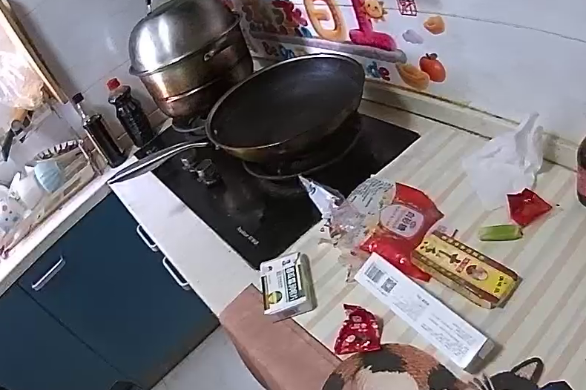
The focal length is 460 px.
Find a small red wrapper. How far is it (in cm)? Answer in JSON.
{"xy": [358, 330], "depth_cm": 58.8}
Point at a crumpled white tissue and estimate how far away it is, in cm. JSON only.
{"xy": [507, 162], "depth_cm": 67.7}
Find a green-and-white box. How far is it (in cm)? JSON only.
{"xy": [288, 285], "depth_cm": 67.0}
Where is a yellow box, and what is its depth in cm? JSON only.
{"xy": [464, 267], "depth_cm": 58.4}
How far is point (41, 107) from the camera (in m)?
1.029
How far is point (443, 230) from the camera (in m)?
0.655
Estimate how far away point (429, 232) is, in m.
0.660
